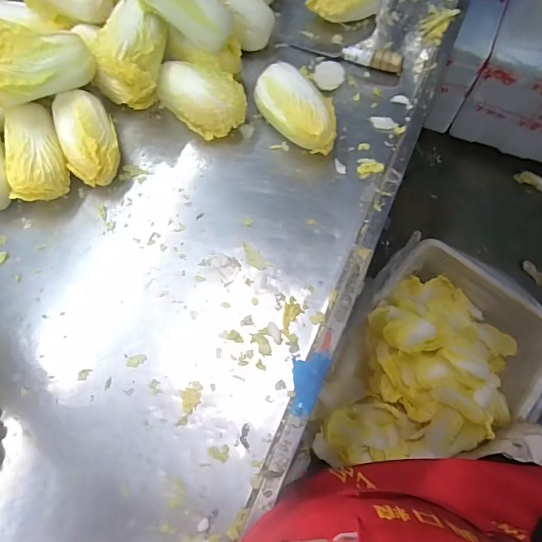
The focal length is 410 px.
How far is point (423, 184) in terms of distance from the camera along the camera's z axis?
1.440m

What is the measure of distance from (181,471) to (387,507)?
219 mm

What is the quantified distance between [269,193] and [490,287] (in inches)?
30.76

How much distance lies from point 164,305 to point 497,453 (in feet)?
2.372

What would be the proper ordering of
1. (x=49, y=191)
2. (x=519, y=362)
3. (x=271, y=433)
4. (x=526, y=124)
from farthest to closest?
(x=526, y=124) → (x=519, y=362) → (x=49, y=191) → (x=271, y=433)

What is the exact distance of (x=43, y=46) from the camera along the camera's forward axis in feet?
1.735

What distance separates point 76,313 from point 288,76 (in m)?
0.423

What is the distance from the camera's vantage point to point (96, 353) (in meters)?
0.504

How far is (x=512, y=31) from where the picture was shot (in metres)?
1.125

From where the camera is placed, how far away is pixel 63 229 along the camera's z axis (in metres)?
0.564

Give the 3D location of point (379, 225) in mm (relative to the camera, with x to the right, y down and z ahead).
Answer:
(139, -59, 532)

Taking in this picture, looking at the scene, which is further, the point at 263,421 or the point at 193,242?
the point at 193,242

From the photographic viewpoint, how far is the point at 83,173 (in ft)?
1.801

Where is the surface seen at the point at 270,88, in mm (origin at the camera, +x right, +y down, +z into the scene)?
(-1, -252, 573)

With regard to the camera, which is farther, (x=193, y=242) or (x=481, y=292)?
(x=481, y=292)

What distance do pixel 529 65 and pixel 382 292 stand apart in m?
0.720

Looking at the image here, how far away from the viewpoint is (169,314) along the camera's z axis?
1.715 feet

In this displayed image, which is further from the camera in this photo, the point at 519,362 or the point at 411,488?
the point at 519,362

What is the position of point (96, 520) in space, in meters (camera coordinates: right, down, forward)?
(-0.188, 0.268, 0.446)

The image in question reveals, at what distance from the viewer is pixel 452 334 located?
100.5cm

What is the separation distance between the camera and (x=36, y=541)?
1.417 feet

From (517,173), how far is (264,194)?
127.8cm

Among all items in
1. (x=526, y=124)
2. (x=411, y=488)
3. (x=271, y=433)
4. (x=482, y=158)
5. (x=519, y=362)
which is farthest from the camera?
(x=482, y=158)
